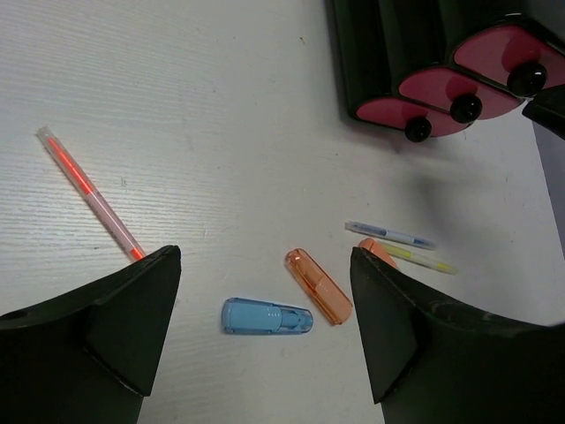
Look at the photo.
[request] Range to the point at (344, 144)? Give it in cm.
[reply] 39.3cm
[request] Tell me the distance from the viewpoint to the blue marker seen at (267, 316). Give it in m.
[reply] 0.284m
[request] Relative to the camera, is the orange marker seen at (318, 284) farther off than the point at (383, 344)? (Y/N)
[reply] Y
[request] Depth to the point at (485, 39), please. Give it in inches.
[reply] 11.0in
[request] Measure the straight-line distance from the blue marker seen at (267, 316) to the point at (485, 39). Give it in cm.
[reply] 28.8cm
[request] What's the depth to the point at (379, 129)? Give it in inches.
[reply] 17.0in
